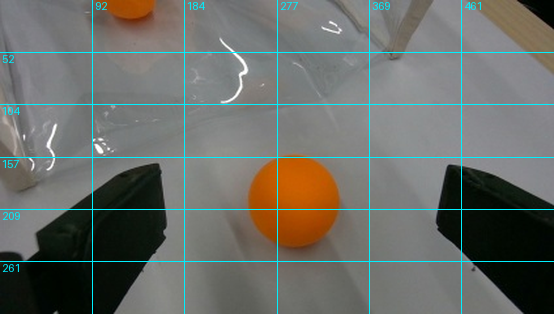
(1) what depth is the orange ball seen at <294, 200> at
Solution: About 112 millimetres
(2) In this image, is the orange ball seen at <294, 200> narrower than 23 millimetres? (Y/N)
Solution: N
